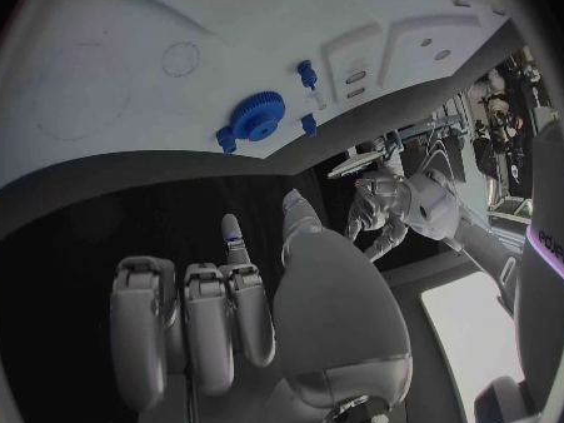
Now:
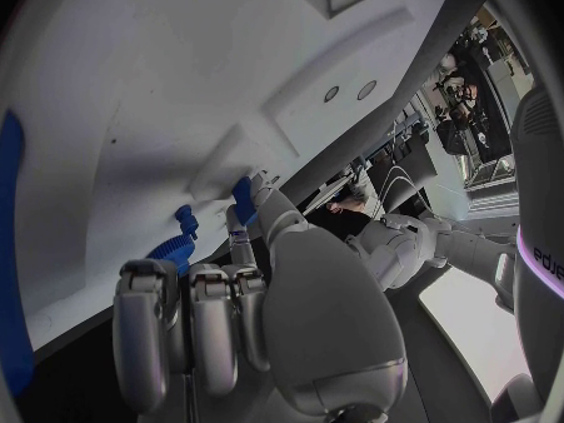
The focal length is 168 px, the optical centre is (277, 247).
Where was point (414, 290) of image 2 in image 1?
[417, 289]
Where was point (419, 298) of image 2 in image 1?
[421, 297]
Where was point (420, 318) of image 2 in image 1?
[418, 316]
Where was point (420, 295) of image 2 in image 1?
[422, 295]
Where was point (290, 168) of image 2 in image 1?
[369, 90]
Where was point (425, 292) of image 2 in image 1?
[427, 293]
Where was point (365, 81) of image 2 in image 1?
[442, 47]
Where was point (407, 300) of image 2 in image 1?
[408, 295]
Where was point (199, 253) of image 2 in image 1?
[263, 144]
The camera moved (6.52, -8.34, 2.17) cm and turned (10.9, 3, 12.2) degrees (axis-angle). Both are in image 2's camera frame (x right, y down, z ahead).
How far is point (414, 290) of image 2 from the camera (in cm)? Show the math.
In image 1: (417, 289)
Lens distortion: too large to triangulate
Depth ≈ 196.3 cm
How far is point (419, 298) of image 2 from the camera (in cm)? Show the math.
In image 1: (421, 297)
Lens distortion: too large to triangulate
Depth ≈ 175.2 cm
